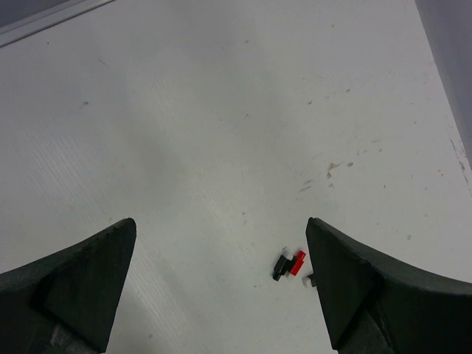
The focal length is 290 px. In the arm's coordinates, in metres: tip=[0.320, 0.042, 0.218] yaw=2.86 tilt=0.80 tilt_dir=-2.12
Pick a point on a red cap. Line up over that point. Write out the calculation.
Red cap: at (300, 254)
Where the gripper would land: (186, 187)
Gap right in the image ≈ 0.153 m
Gap up in the image ≈ -0.096 m
Image right, in the arm's axes = (cos(yaw), sin(yaw)) = (cos(2.86), sin(2.86)) = (-0.961, 0.278)
Image up, in the arm's axes = (-sin(yaw), cos(yaw)) = (-0.278, -0.961)
Move = gap right × image right + gap up × image up = 0.153 × (-0.961, 0.278) + (-0.096) × (-0.278, -0.961) = (-0.120, 0.135) m
New position = tip + move = (0.320, 0.042) + (-0.120, 0.135) = (0.200, 0.177) m
Distance to move = √((-0.120)² + 0.135²) = 0.181 m
Lined up already (within 0.02 m)? 0.181 ≥ 0.02, so no
